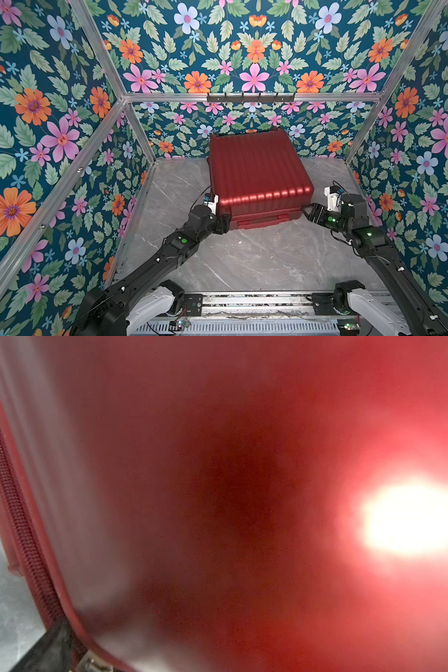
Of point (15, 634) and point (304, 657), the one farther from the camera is point (15, 634).
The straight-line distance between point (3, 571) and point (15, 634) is 4.9 centimetres.
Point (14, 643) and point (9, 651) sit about 0.6 centimetres from each other.
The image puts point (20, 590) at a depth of 17.3 centimetres.
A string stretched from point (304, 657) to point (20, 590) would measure 22.3 centimetres.
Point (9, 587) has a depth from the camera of 16.9 centimetres.
